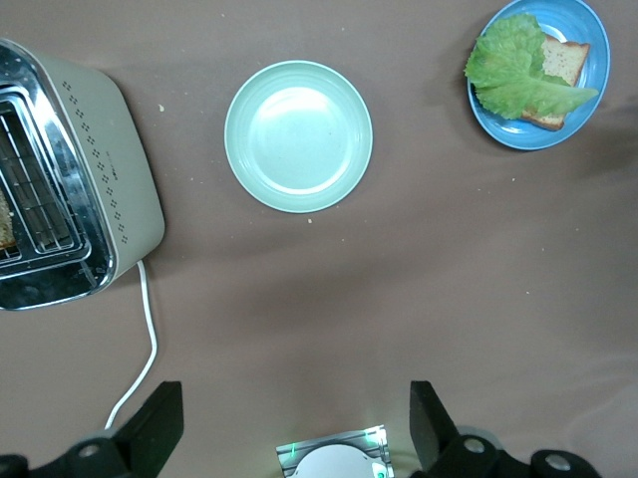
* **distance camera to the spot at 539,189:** 589 mm
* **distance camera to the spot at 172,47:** 501 mm
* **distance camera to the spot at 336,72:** 524 mm
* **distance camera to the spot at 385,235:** 591 mm
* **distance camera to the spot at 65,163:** 357 mm
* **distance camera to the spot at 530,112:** 529 mm
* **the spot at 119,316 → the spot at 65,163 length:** 309 mm
